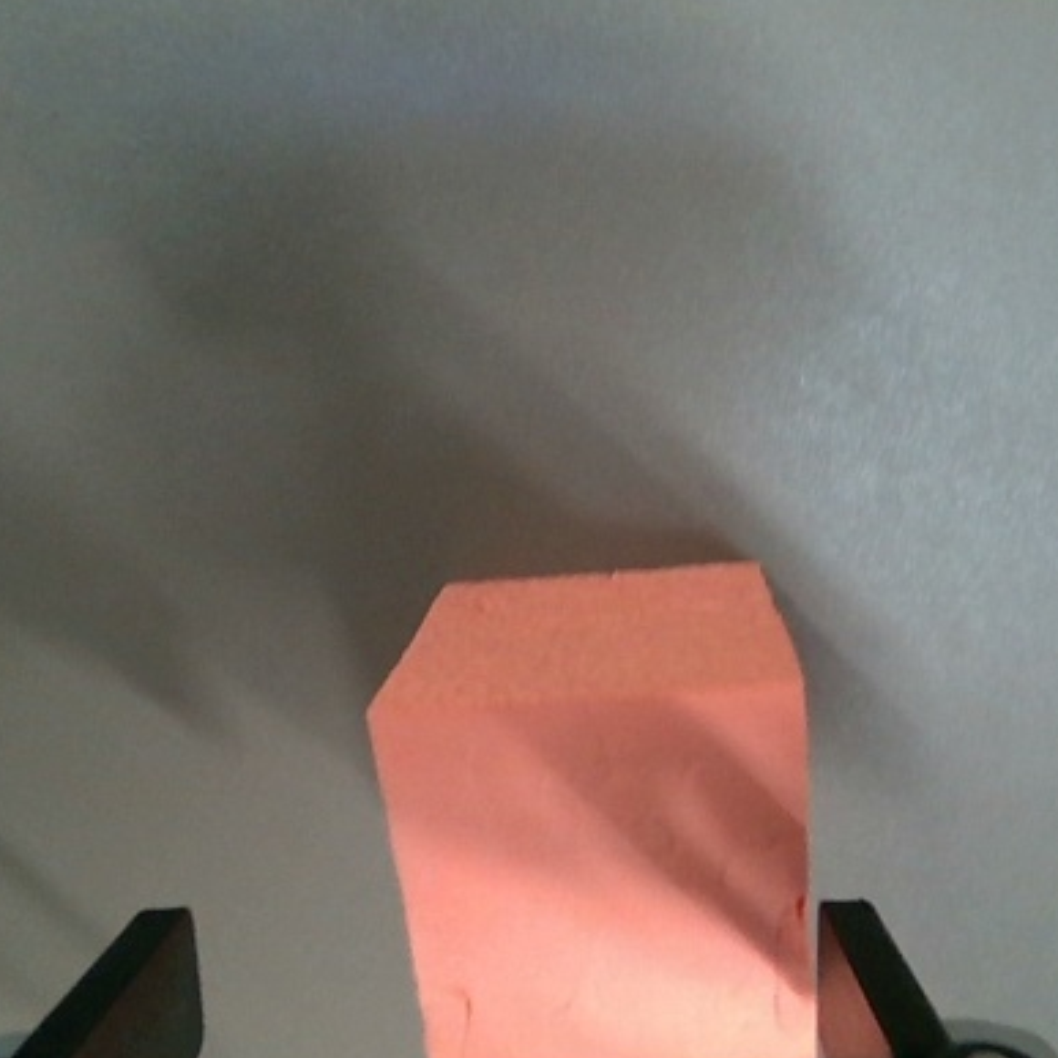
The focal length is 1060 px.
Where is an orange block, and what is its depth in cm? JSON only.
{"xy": [589, 736], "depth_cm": 14.1}
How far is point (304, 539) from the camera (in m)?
0.203
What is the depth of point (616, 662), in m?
0.152
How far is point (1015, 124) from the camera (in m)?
0.176
